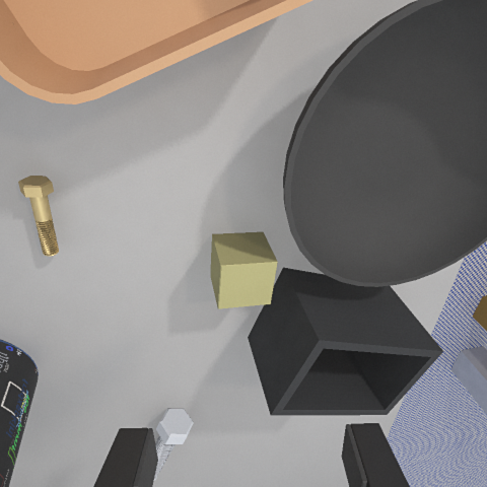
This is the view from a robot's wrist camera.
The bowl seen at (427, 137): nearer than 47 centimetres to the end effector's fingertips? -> Yes
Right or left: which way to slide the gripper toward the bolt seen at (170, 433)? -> Left
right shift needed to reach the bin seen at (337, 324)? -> Yes
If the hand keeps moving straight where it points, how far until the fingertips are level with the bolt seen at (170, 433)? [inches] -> 5.0 inches
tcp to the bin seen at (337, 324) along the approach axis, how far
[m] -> 0.103 metres
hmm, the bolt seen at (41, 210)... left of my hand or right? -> Left
